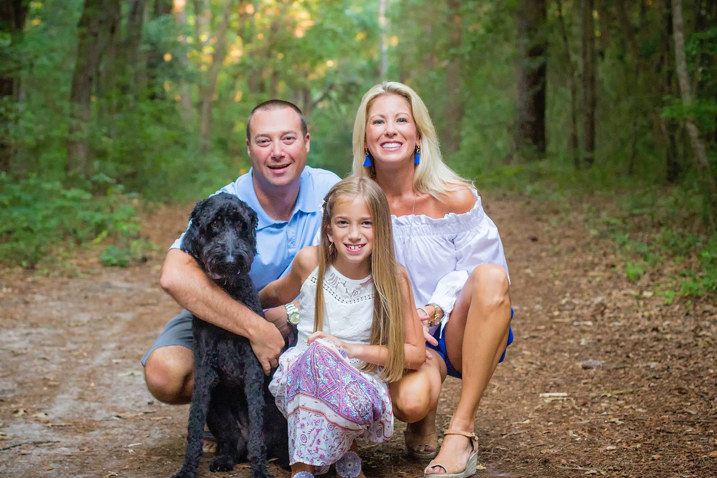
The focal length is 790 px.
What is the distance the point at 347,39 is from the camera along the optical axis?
35194 mm

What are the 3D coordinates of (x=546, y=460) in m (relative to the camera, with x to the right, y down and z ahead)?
(0.90, 1.06, 3.83)

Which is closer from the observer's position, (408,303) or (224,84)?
(408,303)

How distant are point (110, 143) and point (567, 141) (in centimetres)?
939

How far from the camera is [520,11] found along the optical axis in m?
15.1

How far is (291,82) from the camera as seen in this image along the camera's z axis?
31.8 meters

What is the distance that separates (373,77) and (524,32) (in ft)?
88.5

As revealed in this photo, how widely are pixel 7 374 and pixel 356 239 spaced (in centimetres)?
357

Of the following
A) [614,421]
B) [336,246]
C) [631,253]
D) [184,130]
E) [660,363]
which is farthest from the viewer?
[184,130]

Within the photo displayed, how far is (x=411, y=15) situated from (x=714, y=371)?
24.9 m

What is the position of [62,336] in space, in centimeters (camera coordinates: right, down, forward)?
(-263, 86, 687)

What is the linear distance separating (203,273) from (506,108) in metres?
17.1

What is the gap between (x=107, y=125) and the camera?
49.9 ft

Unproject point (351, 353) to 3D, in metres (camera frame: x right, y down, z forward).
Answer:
(-0.03, 0.48, 3.33)

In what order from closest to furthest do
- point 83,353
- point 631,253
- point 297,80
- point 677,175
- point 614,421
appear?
1. point 614,421
2. point 83,353
3. point 631,253
4. point 677,175
5. point 297,80

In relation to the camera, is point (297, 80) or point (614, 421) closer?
point (614, 421)

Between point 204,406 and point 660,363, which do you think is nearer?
point 204,406

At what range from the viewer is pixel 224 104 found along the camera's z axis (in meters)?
29.2

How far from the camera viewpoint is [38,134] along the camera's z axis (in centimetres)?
1212

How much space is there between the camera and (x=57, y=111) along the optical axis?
48.3 feet

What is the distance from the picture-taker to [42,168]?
1474 cm

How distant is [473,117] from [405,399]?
18.5 m

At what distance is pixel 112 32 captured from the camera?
48.0ft
